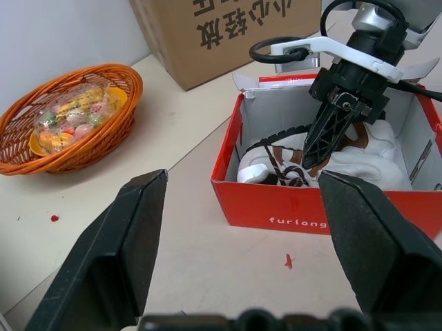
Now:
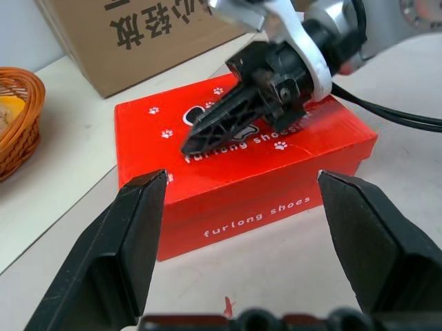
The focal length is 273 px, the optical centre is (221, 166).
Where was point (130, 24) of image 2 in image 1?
[213, 27]
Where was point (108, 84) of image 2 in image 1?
[190, 79]
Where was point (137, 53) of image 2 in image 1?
[216, 52]
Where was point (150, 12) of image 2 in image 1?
[230, 16]
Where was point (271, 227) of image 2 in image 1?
hidden
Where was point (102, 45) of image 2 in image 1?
[188, 45]
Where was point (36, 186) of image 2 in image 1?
[133, 159]
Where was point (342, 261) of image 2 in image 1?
on the gripper
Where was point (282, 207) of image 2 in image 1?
hidden
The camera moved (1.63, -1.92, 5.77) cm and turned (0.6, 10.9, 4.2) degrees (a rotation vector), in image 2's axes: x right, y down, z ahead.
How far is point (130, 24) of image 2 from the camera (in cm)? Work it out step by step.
In image 1: (213, 27)
Lens distortion: small
With the camera's turn undone = (213, 27) rotated by (-0.6, -10.9, -4.2) degrees = (150, 30)
Parallax in x = 150 − 130 = 20 px
Pixels from centre = 150 − 221 = -71 px
Depth = (focal length × move right − pixels from centre × move ahead) / parallax = (273 × 1.63 − (-71) × 5.77) / 20 = (444.99 − (-409.67)) / 20 = 854.66 / 20 = 42.7 cm
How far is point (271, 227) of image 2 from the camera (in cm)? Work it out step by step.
In image 1: hidden, so can't triangulate
Depth ≈ 25.9 cm
